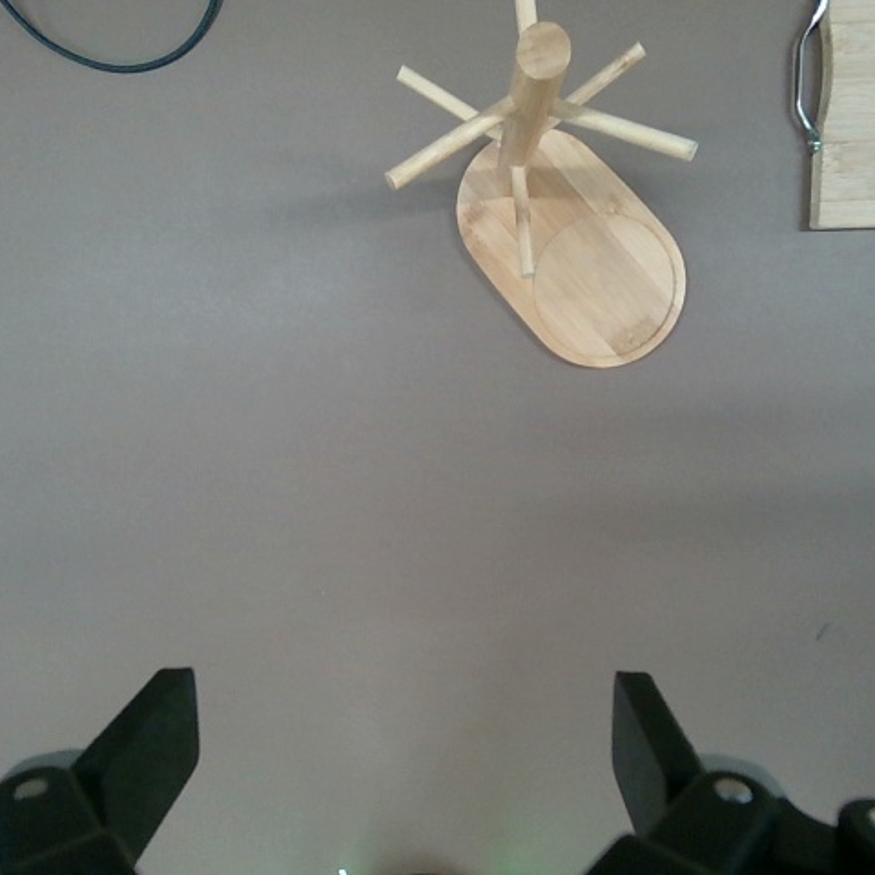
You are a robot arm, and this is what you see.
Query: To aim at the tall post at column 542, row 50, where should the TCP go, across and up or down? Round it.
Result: 5 cm to the right and 22 cm up.
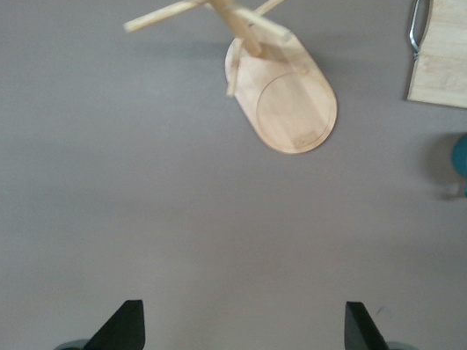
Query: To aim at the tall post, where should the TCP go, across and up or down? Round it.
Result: 2 cm to the left and 23 cm up.
